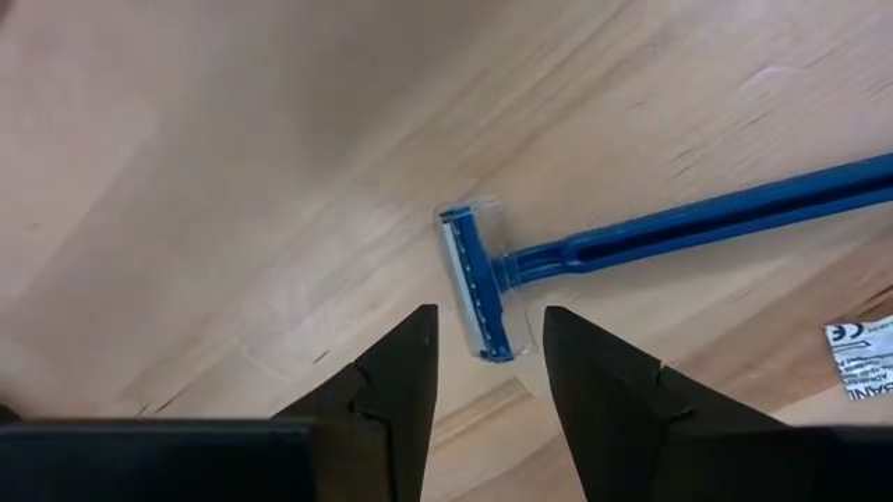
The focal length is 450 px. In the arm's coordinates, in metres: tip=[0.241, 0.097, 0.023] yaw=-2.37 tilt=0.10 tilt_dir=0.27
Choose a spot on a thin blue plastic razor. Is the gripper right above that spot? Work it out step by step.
Thin blue plastic razor: at (656, 237)
Going straight down, the gripper lands at: (491, 319)
Gap right in the image ≈ 0.041 m
Gap up in the image ≈ 0.021 m
Image right, in the arm's axes = (cos(yaw), sin(yaw)) = (cos(-2.37), sin(-2.37)) = (-0.717, -0.697)
Image up, in the arm's axes = (-sin(yaw), cos(yaw)) = (0.697, -0.717)
Move = gap right × image right + gap up × image up = 0.041 × (-0.717, -0.697) + 0.021 × (0.697, -0.717) = (-0.015, -0.044) m
Goal = tip + move = (0.241, 0.097) + (-0.015, -0.044) = (0.226, 0.053) m
Distance to move = √((-0.015)² + (-0.044)²) = 0.046 m
Lined up (within 0.02 m)? 0.046 ≥ 0.02, so no
